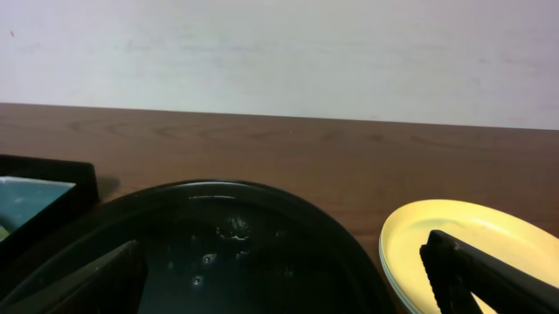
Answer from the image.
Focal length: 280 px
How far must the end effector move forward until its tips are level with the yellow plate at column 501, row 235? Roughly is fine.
174 millimetres
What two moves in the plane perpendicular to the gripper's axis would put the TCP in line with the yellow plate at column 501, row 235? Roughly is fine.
246 millimetres to the right, then 136 millimetres down
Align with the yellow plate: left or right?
right
